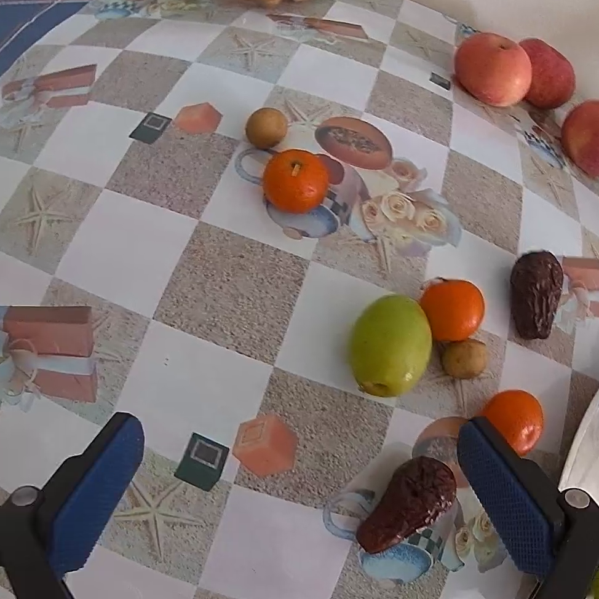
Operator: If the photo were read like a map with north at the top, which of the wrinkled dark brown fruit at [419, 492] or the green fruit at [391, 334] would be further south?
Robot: The wrinkled dark brown fruit
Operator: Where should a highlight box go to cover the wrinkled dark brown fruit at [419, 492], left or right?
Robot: Right
